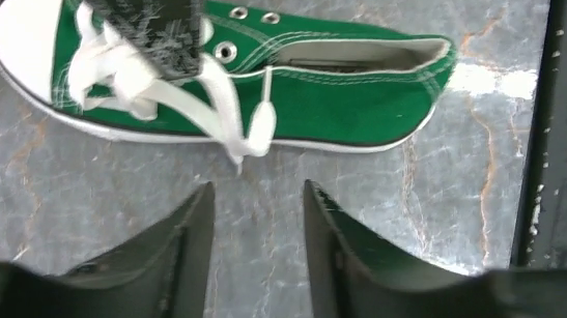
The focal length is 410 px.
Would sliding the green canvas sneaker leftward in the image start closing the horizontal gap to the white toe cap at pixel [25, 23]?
yes
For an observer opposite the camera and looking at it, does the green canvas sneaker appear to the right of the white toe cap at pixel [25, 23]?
no
